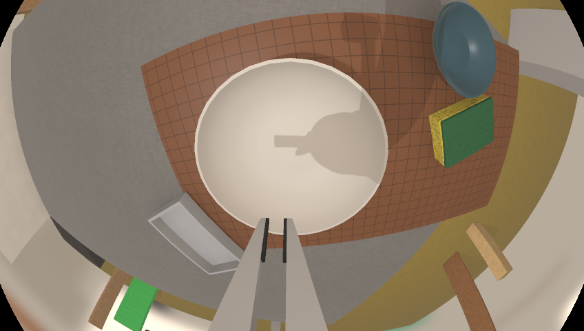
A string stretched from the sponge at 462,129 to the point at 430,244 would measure 2014 mm.
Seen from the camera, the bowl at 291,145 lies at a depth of 221 mm.
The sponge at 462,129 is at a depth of 171 mm.
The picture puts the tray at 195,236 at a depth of 308 mm.
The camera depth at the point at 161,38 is 163 mm.
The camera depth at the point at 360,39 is 165 mm.
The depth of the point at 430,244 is 1539 mm.
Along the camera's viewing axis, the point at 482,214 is 1370 mm out.
